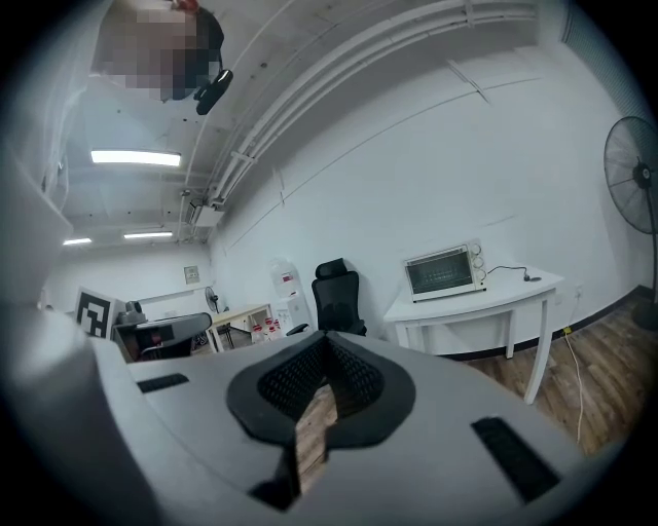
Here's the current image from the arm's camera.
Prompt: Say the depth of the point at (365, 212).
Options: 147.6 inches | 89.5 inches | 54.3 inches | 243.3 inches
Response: 54.3 inches

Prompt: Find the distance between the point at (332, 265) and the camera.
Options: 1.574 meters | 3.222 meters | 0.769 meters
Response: 1.574 meters

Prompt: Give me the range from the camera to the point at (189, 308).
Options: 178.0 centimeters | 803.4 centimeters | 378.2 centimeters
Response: 378.2 centimeters

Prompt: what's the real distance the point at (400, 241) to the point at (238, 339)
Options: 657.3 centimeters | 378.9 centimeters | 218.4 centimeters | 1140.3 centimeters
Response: 378.9 centimeters

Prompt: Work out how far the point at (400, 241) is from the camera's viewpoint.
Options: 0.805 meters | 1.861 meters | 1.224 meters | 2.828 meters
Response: 1.224 meters

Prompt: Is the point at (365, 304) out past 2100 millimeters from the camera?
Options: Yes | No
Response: No

